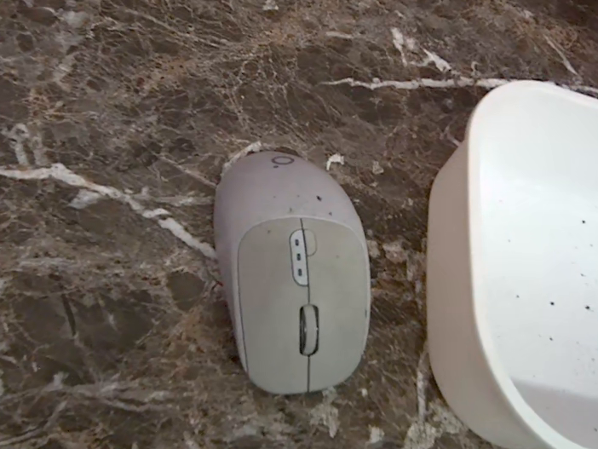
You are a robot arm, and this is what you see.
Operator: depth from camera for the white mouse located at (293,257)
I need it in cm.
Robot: The depth is 23.6 cm.
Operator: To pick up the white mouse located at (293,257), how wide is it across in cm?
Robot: Looks like 6.2 cm.
